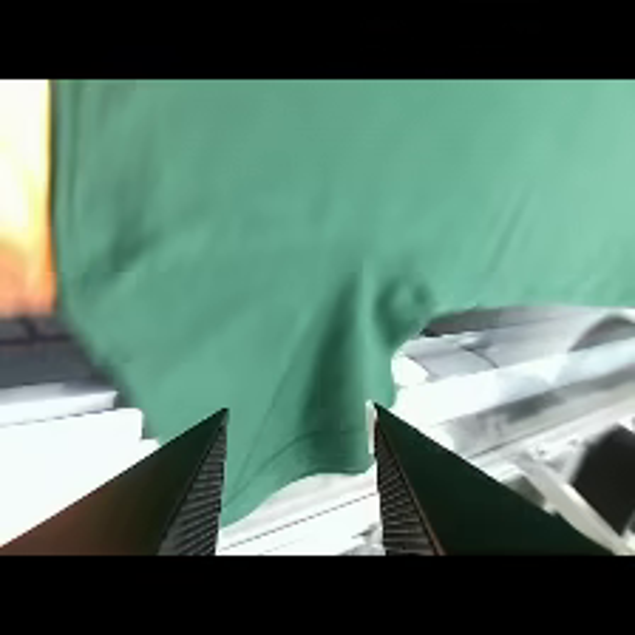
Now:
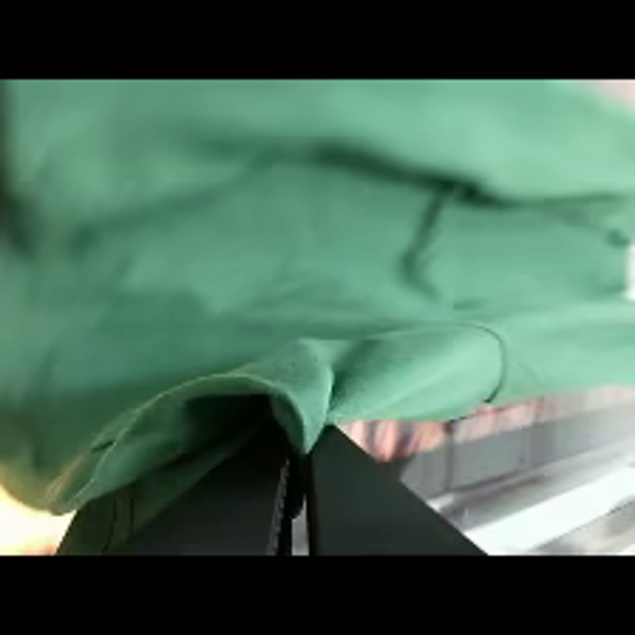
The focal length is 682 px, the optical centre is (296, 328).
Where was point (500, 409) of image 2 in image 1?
[557, 256]
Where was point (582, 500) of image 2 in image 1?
[596, 357]
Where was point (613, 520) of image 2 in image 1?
[613, 378]
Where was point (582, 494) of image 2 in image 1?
[598, 352]
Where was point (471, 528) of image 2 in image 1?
[494, 369]
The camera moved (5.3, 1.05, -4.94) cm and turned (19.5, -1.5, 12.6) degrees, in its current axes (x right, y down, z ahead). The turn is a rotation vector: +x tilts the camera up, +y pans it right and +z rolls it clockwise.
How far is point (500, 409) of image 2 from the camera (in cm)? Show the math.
Same point in image 1: (557, 256)
Lens distortion: small
Without the rotation = (557, 256) rotated by (-19.5, 1.5, -12.6) degrees = (583, 431)
Parallax in x = 583 - 500 = 83 px
Pixels from centre = 583 - 296 = 287 px
Depth = (focal length · move right - pixels from centre · move ahead) / parallax = (682 · 5.3 - 287 · (-4.94)) / 83 = (3614.6 - (-1417.78)) / 83 = 5032.38 / 83 = 60.6 cm
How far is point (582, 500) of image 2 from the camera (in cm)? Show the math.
Same point in image 1: (596, 357)
Lens distortion: small
Without the rotation = (596, 357) rotated by (-19.5, 1.5, -12.6) degrees = (662, 526)
Parallax in x = 662 - 582 = 80 px
Pixels from centre = 662 - 296 = 366 px
Depth = (focal length · move right - pixels from centre · move ahead) / parallax = (682 · 5.3 - 366 · (-4.94)) / 80 = (3614.6 - (-1808.04)) / 80 = 5422.64 / 80 = 67.8 cm
